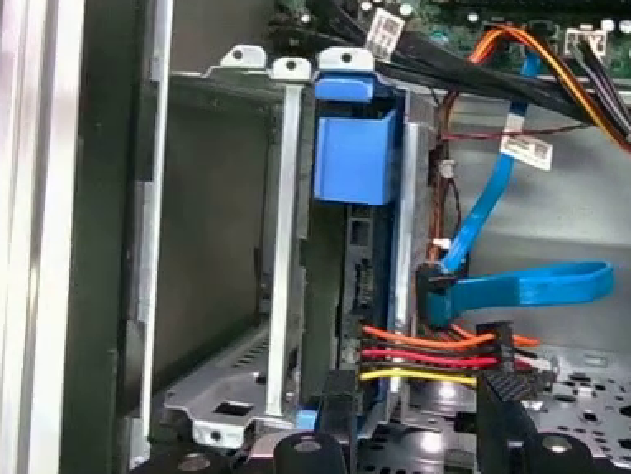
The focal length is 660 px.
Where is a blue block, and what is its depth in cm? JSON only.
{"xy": [354, 147], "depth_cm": 20.6}
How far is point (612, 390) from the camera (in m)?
0.315
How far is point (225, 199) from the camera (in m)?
0.312
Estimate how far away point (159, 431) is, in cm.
20.5
